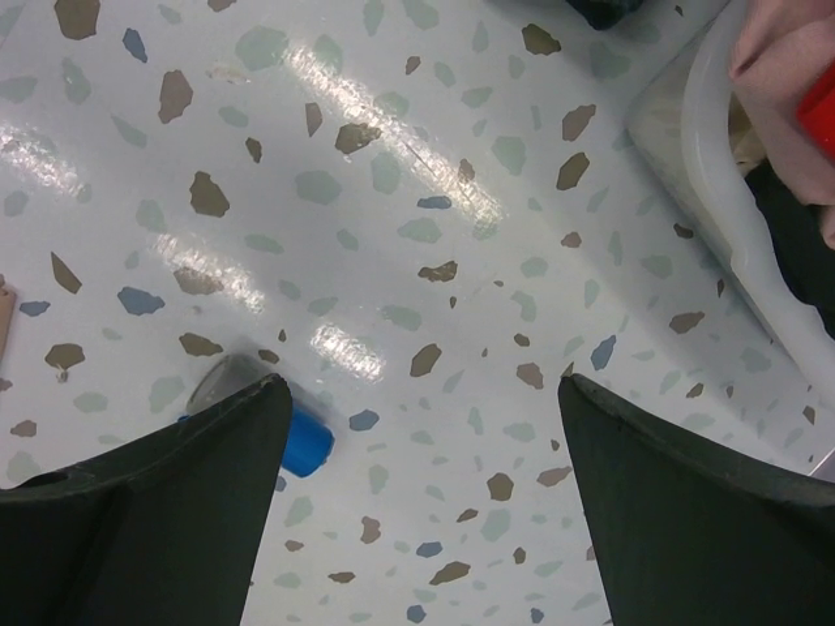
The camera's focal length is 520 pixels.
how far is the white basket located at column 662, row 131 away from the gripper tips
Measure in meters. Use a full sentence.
Measured at the fingertips, my distance to the white basket located at column 662, row 131 is 0.148 m.
